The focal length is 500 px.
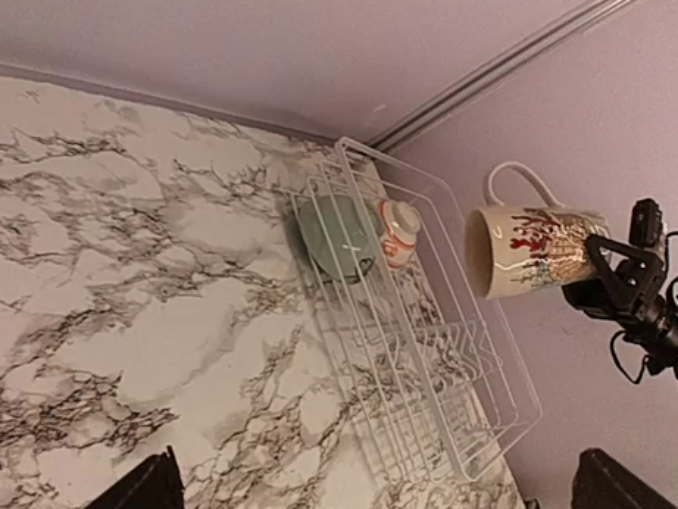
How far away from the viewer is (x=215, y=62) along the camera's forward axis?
0.528 metres

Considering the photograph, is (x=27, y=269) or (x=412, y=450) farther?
(x=412, y=450)

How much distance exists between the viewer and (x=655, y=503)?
6.4cm

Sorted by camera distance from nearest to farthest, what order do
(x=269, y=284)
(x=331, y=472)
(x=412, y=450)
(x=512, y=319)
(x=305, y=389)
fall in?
1. (x=331, y=472)
2. (x=305, y=389)
3. (x=269, y=284)
4. (x=412, y=450)
5. (x=512, y=319)

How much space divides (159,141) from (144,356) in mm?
234

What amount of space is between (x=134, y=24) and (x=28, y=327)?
0.971 ft

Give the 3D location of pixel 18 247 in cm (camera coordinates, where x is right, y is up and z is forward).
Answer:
(-24.2, 0.2, 32.3)

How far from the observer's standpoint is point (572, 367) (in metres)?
0.746

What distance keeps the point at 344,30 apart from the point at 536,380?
0.625 metres

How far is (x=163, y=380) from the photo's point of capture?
1.241ft

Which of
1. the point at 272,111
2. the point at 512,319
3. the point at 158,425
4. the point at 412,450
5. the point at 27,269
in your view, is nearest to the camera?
the point at 27,269

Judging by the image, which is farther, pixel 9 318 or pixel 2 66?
pixel 2 66

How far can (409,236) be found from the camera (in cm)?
69.1

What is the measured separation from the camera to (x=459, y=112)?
2.782 ft

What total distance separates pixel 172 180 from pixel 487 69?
1.885ft

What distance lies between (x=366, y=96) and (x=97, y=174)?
0.459 meters

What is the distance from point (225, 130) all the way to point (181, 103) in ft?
0.221

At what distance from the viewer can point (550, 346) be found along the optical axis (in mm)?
767

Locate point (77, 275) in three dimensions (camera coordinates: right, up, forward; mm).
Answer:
(-207, -19, 356)

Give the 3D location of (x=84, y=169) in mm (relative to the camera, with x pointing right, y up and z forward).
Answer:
(-228, 72, 401)

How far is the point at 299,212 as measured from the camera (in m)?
0.600

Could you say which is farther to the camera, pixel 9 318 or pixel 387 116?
pixel 387 116

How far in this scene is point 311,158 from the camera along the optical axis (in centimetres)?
72.8
